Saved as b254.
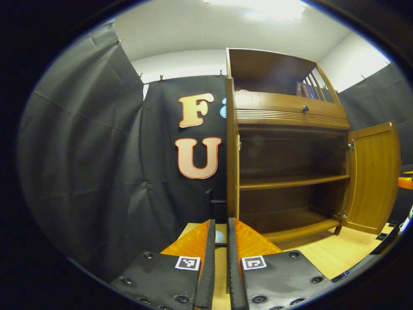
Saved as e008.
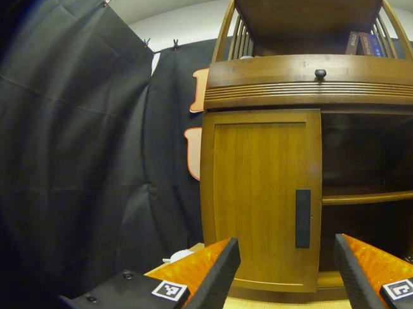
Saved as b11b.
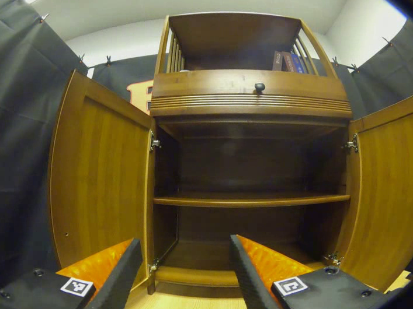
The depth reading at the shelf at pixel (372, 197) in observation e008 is 0.311m.
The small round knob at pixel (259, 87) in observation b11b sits 0.426m from the camera.
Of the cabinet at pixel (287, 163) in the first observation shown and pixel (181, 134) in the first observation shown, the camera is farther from pixel (181, 134) in the first observation shown.
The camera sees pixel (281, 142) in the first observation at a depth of 0.757m.
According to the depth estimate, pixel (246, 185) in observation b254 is 0.442m from the camera.
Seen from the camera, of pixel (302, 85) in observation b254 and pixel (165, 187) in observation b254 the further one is pixel (165, 187) in observation b254.
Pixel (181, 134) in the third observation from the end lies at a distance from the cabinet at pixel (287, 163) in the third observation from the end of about 0.767m.
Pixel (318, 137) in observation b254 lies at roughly 0.549m from the camera.
